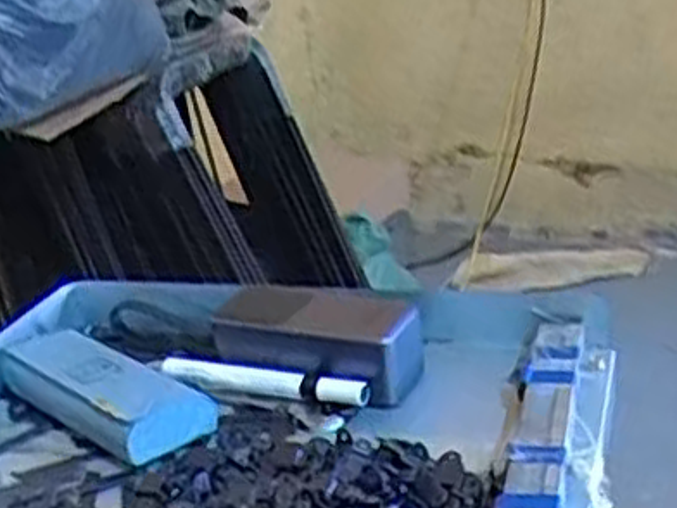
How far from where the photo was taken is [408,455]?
57.6 cm

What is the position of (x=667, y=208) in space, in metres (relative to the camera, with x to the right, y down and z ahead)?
(0.853, -0.121, 2.706)

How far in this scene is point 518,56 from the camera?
2.540 metres

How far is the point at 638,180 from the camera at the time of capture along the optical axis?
2737 mm

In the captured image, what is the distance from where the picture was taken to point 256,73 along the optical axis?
1.785 metres

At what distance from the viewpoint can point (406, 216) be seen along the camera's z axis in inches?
109.76

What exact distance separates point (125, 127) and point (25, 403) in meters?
0.935

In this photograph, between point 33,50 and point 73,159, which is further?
point 73,159

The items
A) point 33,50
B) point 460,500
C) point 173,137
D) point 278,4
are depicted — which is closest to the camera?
point 460,500

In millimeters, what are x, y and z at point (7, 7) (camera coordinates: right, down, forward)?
(-380, -284, 1337)

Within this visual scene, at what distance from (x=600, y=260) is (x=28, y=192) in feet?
5.054

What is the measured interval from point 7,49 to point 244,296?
29.20 inches

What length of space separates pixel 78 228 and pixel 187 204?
167mm

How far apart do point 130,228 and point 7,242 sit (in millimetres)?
206

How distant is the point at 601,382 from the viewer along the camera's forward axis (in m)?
0.655

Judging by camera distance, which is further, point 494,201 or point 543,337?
point 494,201

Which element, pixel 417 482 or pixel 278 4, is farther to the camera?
pixel 278 4

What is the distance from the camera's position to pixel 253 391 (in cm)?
67.6

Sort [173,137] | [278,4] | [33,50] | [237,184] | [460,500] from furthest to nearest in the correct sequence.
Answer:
[278,4], [237,184], [173,137], [33,50], [460,500]

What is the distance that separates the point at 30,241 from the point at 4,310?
17.2 centimetres

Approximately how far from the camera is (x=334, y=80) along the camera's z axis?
282.5cm

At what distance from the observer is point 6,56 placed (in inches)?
53.39

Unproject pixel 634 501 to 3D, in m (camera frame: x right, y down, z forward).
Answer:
(0.530, 0.444, 1.841)
